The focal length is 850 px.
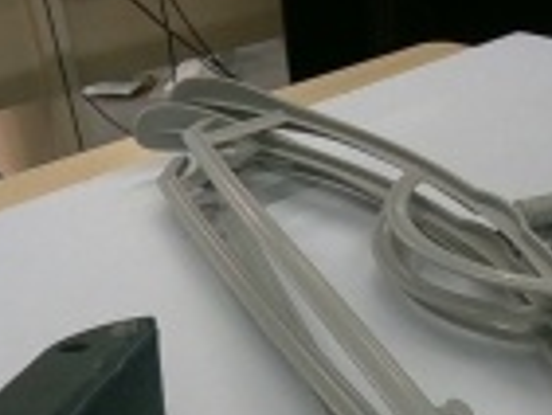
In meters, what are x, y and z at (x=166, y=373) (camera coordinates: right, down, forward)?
(-0.044, 0.069, 0.357)

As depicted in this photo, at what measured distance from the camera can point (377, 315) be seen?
38.2cm

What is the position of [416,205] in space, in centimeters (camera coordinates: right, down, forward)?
(6.9, -0.1, 41.5)

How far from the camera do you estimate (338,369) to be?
1.043ft

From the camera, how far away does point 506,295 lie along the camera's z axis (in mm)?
343

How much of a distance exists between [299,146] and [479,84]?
27.7cm

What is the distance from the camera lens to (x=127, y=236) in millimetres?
491

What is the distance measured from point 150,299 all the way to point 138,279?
22 mm

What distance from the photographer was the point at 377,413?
294 mm

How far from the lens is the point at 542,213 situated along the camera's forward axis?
1.268ft

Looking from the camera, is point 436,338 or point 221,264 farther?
point 221,264

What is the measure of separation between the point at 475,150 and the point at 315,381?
30.7 cm

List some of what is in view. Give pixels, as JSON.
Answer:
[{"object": "hangers", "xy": [369, 366]}]

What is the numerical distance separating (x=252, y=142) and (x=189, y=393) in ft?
0.66

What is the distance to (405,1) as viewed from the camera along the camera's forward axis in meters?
1.30

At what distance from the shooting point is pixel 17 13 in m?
1.36

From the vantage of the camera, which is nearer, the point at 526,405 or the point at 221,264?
the point at 526,405
